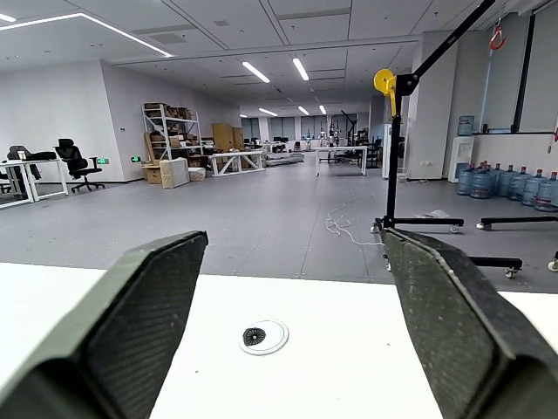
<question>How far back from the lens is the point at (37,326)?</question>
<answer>about 34.1 centimetres</answer>
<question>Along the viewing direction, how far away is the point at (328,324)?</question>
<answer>about 33.3 centimetres</answer>
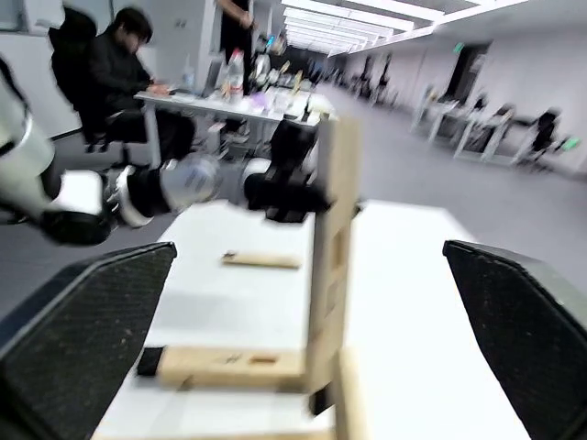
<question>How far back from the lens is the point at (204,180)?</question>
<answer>about 31.4 centimetres</answer>
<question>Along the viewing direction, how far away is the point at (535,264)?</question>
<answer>about 6.5 centimetres</answer>
